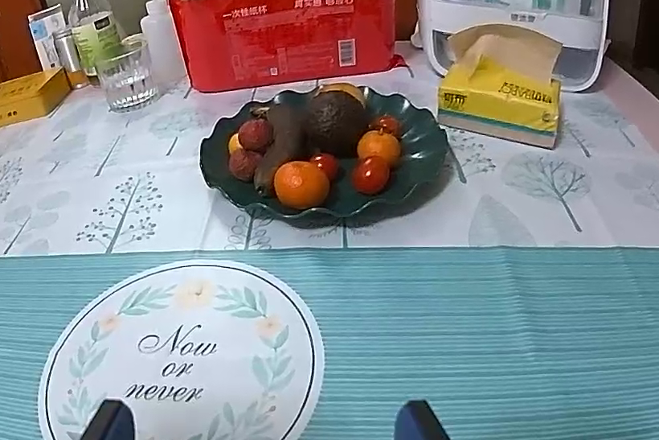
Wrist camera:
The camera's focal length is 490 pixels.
Q1. How far away from the viewer does the dark green scalloped plate @ (424, 145) sit? Answer in a sentence.
A1. The scene depth at the dark green scalloped plate @ (424, 145) is 44.8 cm.

Q2. Quick check: width of the avocado @ (335, 123)? Answer in a sentence.
A2. Width-wise, the avocado @ (335, 123) comes in at 5.9 cm.

Q3. Which is closest to the camera between the yellow tissue box @ (27, 97) and the avocado @ (335, 123)? Answer in a sentence.
A3. Measured from the camera, the closer of the yellow tissue box @ (27, 97) and the avocado @ (335, 123) is the avocado.

